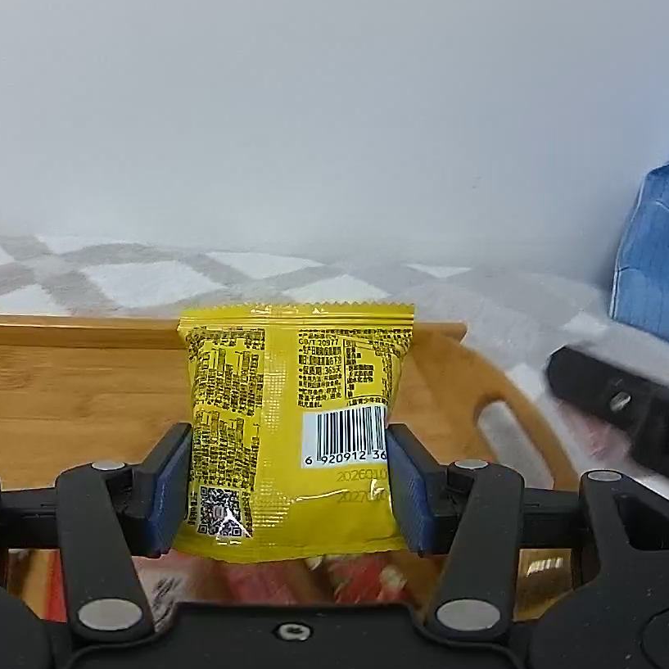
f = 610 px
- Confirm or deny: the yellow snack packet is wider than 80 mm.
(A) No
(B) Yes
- (A)
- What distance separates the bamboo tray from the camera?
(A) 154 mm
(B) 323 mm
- (B)
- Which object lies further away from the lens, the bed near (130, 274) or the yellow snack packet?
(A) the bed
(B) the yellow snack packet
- (A)
